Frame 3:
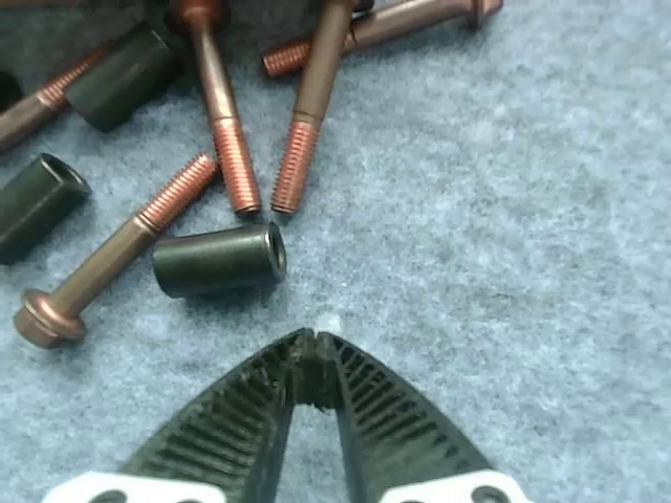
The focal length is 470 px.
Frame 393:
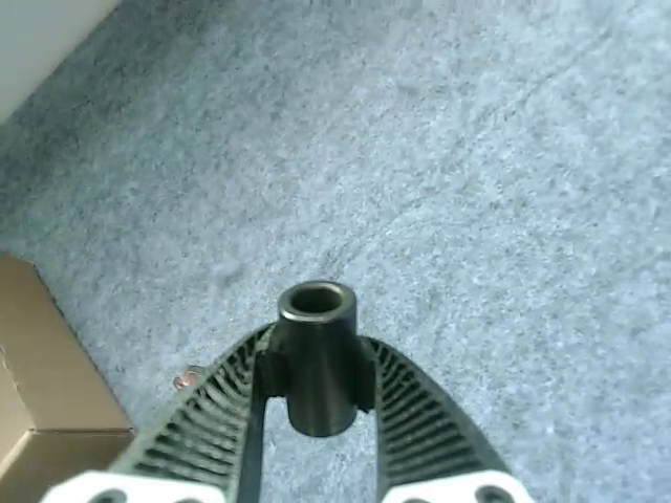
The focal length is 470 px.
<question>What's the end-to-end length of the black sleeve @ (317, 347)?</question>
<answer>38 millimeters</answer>
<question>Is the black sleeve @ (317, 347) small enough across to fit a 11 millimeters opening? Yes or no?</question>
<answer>no</answer>
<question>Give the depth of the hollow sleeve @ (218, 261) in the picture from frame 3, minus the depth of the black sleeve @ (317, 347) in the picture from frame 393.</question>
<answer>25 millimeters</answer>
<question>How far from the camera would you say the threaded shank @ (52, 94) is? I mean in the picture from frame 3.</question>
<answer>154 millimeters</answer>
